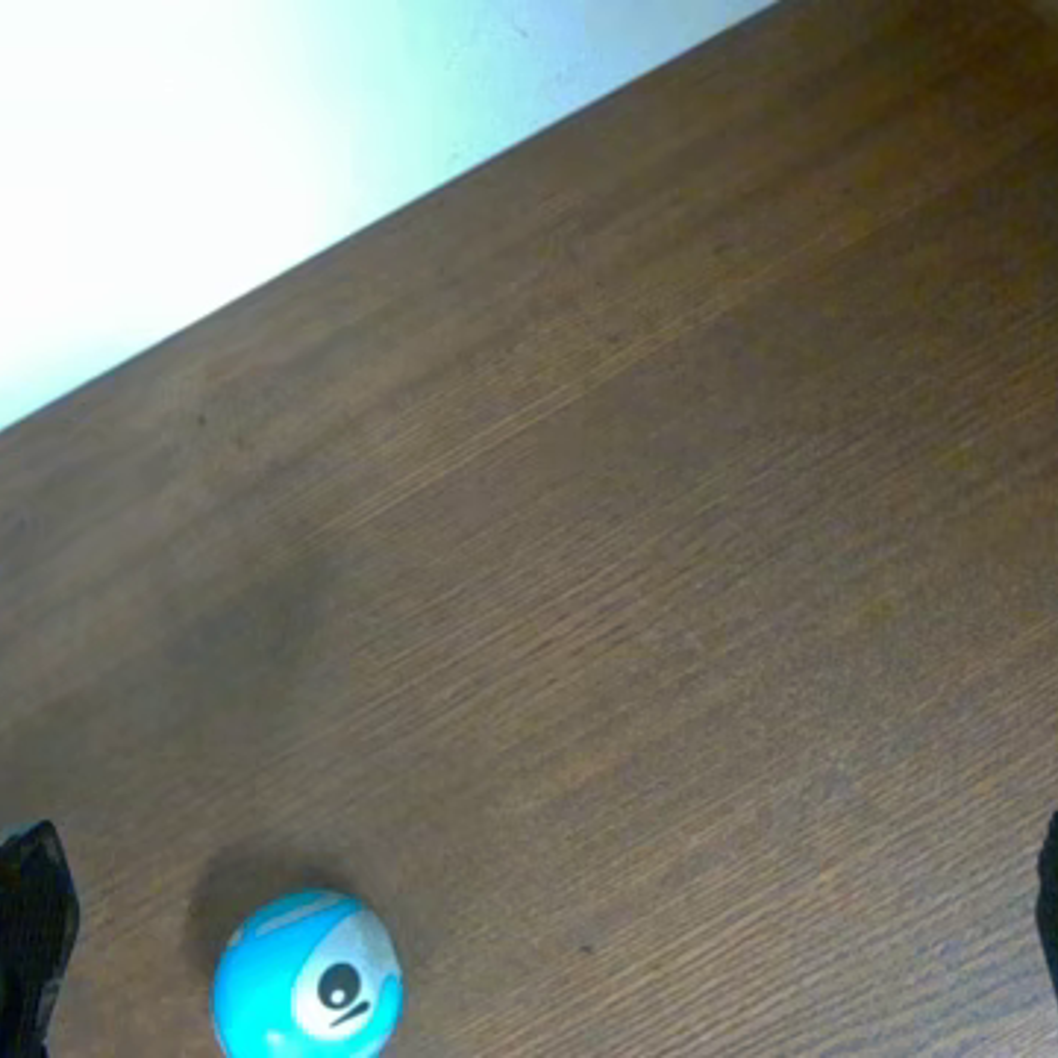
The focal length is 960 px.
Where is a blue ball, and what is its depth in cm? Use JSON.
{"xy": [312, 988], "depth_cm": 28.1}
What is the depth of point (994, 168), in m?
0.426
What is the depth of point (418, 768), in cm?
35.9
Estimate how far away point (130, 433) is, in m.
0.448
